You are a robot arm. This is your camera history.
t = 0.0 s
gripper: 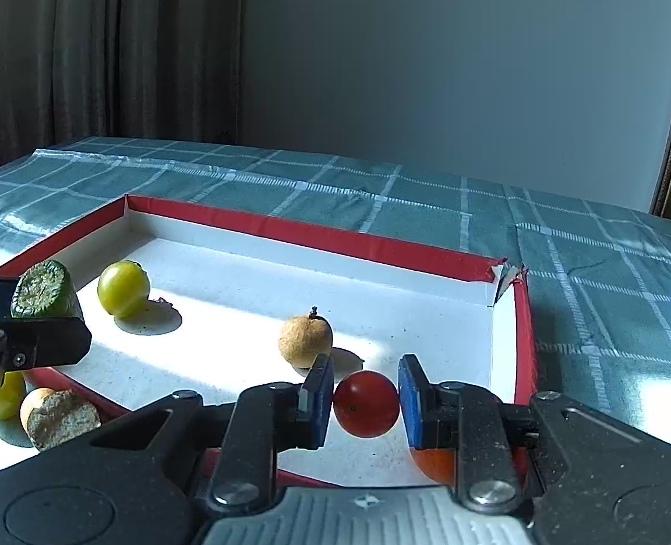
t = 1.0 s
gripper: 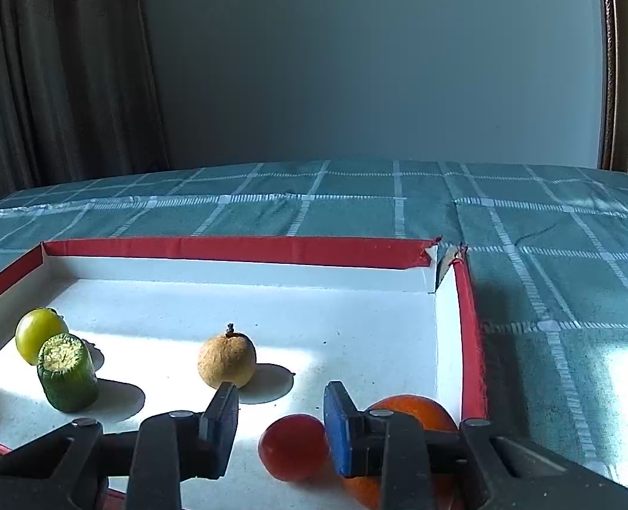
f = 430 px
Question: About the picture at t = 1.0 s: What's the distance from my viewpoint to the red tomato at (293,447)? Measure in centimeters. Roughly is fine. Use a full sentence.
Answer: The red tomato at (293,447) appears at a camera distance of 13 cm.

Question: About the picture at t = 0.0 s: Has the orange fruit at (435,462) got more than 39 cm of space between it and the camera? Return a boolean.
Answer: False

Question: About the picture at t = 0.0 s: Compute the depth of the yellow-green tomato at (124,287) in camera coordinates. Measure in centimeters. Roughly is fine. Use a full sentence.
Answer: In camera coordinates, the yellow-green tomato at (124,287) has a depth of 24 cm.

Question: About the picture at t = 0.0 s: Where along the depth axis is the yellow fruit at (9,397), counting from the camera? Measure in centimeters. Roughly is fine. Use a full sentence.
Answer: The camera is separated from the yellow fruit at (9,397) by 16 cm.

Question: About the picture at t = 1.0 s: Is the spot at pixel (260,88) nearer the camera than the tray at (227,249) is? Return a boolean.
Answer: False

